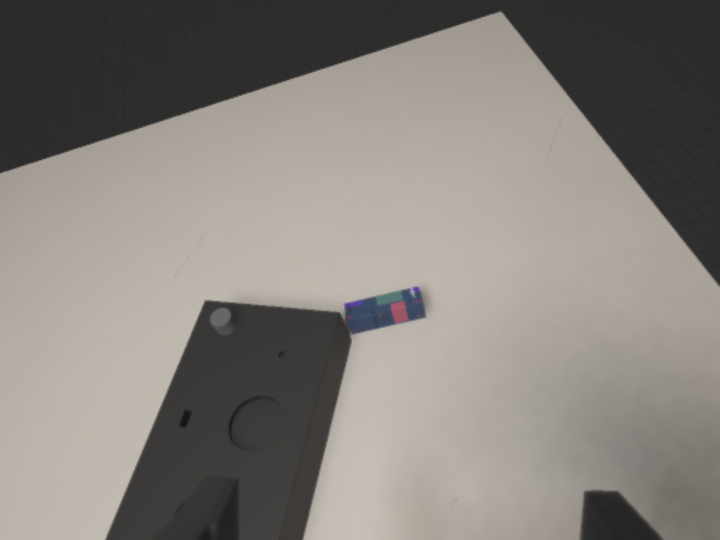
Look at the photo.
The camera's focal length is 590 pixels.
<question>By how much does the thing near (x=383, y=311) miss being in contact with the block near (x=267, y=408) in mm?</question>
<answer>5</answer>
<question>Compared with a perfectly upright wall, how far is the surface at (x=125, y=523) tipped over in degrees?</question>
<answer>90</answer>
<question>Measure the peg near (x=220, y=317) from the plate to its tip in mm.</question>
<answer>12</answer>
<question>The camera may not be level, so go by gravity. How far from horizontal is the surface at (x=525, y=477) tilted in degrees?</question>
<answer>0</answer>
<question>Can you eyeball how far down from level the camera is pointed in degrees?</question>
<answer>53</answer>
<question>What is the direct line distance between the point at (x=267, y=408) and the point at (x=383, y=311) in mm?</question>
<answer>105</answer>
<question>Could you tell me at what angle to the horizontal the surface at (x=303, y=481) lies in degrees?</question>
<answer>90</answer>
